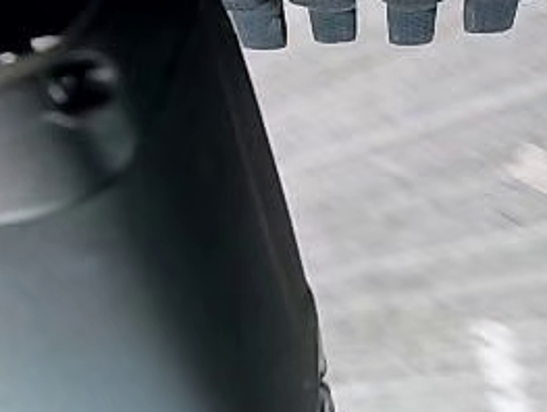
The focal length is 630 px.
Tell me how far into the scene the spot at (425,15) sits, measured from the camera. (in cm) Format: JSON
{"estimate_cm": 14.7}
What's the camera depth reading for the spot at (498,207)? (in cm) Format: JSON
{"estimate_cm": 65.1}
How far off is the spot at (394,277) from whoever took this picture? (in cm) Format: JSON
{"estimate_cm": 74.8}
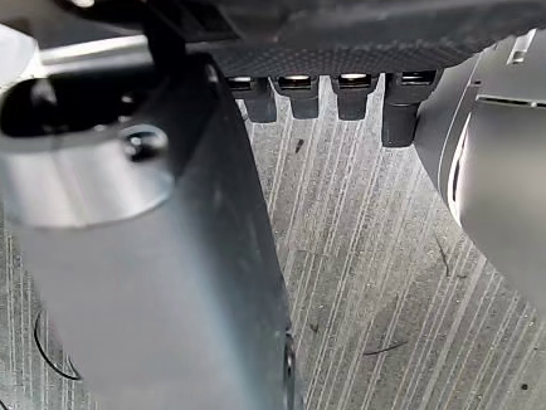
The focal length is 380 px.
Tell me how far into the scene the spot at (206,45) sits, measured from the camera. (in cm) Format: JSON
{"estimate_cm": 6.8}
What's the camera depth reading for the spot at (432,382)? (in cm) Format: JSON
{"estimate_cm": 76.0}
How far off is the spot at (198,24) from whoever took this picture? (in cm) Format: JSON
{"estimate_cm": 5.7}
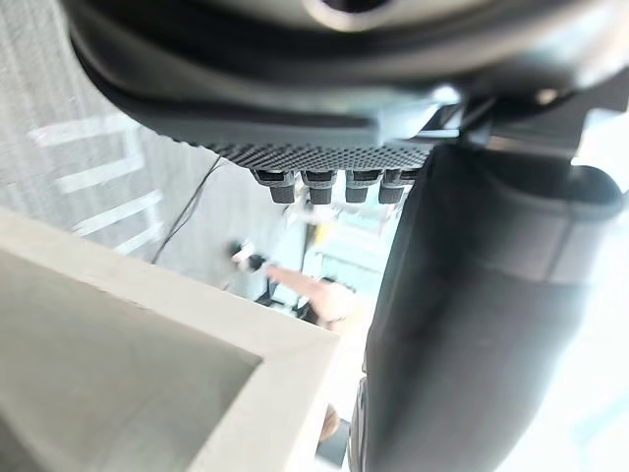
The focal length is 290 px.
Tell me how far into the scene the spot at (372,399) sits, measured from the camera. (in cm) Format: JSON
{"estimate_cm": 7.3}
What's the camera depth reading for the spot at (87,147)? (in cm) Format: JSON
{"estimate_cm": 75.6}
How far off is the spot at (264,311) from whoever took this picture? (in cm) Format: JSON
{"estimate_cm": 29.3}
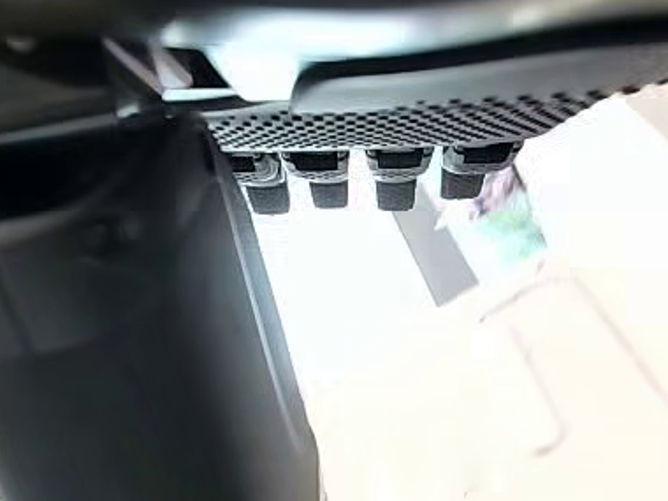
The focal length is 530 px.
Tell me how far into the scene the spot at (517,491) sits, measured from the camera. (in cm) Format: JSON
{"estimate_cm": 71.5}
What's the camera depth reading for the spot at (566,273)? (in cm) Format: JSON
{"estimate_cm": 84.7}
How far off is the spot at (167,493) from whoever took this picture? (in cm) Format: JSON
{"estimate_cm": 5.6}
